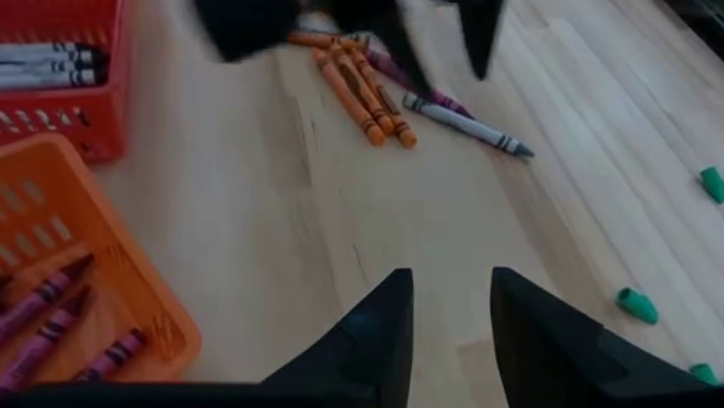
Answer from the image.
Input: to get to the orange crayon at <359, 112>, which way does the gripper go and how far on each axis
1: left 3.9 centimetres, up 0.8 centimetres, forward 19.3 centimetres
2: right 3.9 centimetres, up 0.8 centimetres, forward 19.3 centimetres
Output: 1: left 3.9 centimetres, up 0.8 centimetres, forward 19.3 centimetres
Input: Give the sideways, vertical and forward/back distances from the fingertips to the purple crayon at <123, 348>.
1: right 12.4 centimetres, down 6.3 centimetres, forward 5.8 centimetres
2: left 12.4 centimetres, up 6.3 centimetres, forward 5.8 centimetres
3: left 12.4 centimetres, down 6.3 centimetres, forward 5.8 centimetres
4: right 12.4 centimetres, up 6.3 centimetres, forward 5.8 centimetres
Output: 3: left 12.4 centimetres, down 6.3 centimetres, forward 5.8 centimetres
Input: what's the side-to-side gap from the fingers to the orange basket at <32, 216>
1: left 16.6 centimetres
2: right 16.6 centimetres
Output: 1: left 16.6 centimetres
Input: Along the approach direction, how far must the gripper still advance to reach the grey crayon at <441, 115>?
1: 40.3 centimetres
2: 20.8 centimetres
Output: 2: 20.8 centimetres
